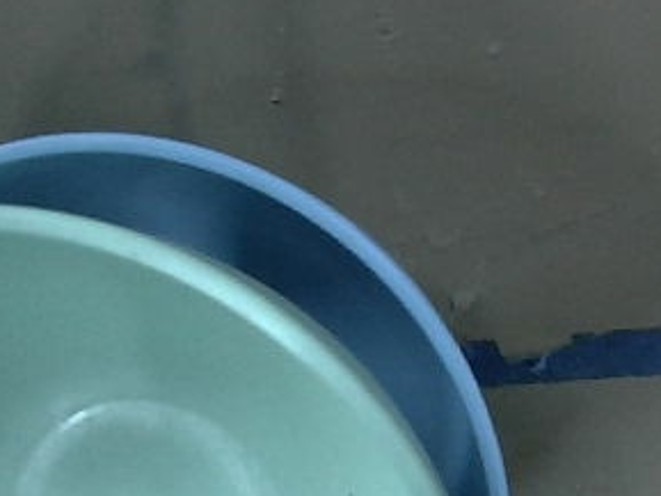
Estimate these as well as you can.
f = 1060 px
Question: Along the viewing direction, how far away is the point at (x=229, y=113)?
A: 8.8 inches
B: 5.8 inches
Answer: A

Question: Measure how far the point at (x=124, y=360) and the point at (x=229, y=113) are from each other.
A: 4.7 inches
B: 1.3 inches
C: 2.5 inches
D: 9.1 inches
Answer: C

Question: What is the distance between the camera and the point at (x=124, y=360)?
A: 4.2 inches
B: 2.4 inches
C: 12.9 inches
D: 7.3 inches
Answer: D

Question: the depth at the point at (x=657, y=243)?
A: 8.3 inches
B: 11.9 inches
C: 5.8 inches
D: 17.1 inches
Answer: A

